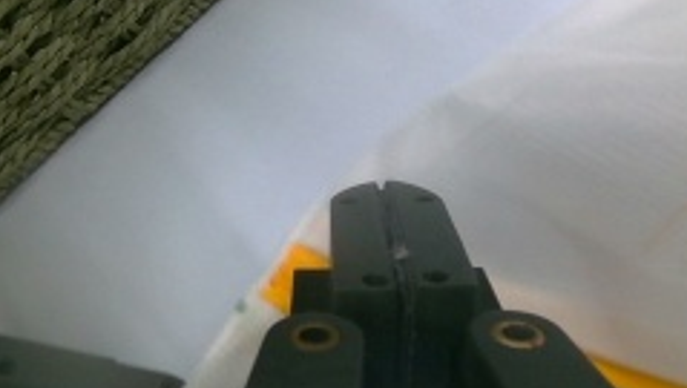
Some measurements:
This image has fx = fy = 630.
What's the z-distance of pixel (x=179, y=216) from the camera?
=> I'd say 166 millimetres.
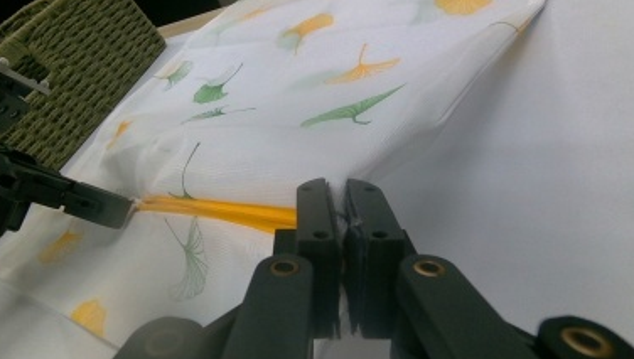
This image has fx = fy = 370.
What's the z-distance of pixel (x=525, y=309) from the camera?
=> I'd say 137 millimetres.
